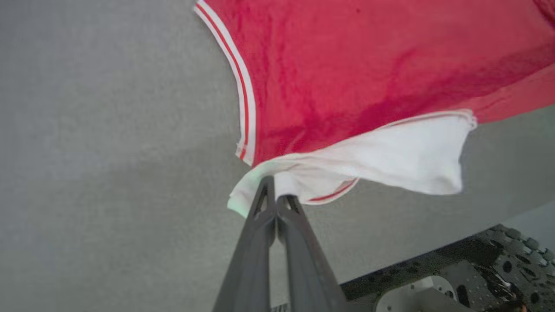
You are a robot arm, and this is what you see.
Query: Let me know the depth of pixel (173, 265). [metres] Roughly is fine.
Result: About 0.22 m.
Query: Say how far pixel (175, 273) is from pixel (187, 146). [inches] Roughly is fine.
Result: About 5 in.
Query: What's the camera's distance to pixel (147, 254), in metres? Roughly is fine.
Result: About 0.21 m.
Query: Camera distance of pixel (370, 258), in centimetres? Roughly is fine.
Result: About 22 cm.
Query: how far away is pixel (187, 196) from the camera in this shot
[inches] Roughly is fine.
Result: About 9 in.
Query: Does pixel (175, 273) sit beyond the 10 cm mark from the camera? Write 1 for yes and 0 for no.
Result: 1
